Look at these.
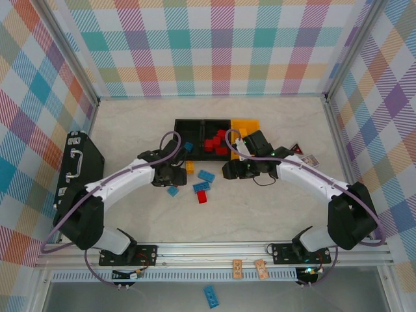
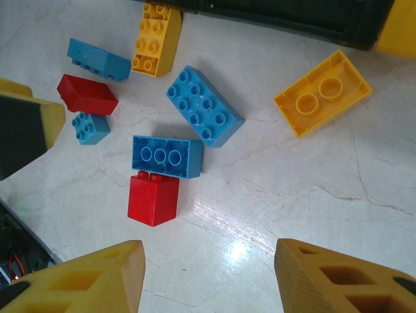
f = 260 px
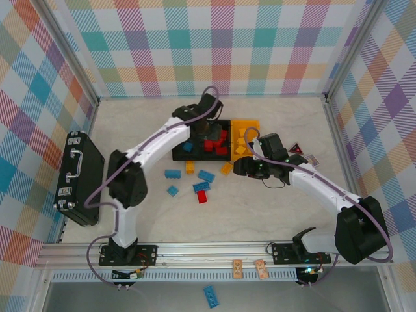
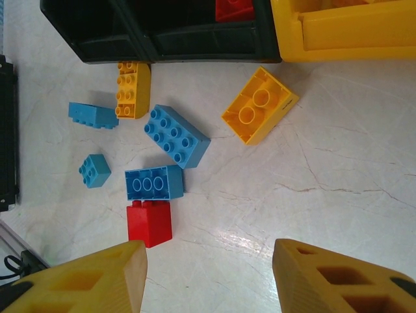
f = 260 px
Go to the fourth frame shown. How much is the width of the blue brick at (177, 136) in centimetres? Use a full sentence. A grasp on the blue brick at (177, 136) requires a jaw opening of about 3.5 cm.
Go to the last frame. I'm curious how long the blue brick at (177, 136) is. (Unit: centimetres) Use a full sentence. The estimated length of the blue brick at (177, 136) is 6.3 cm.
